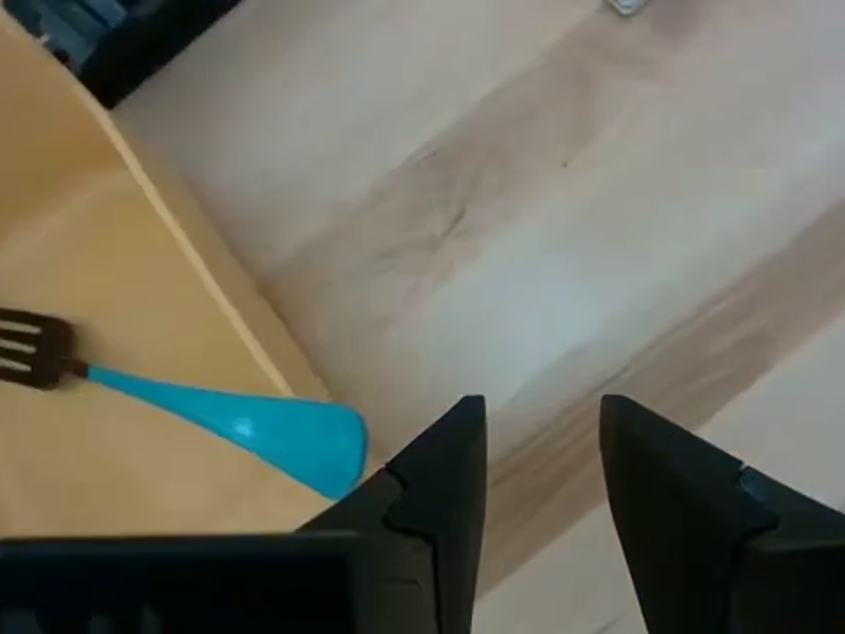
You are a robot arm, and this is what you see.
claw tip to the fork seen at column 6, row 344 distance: 203 millimetres
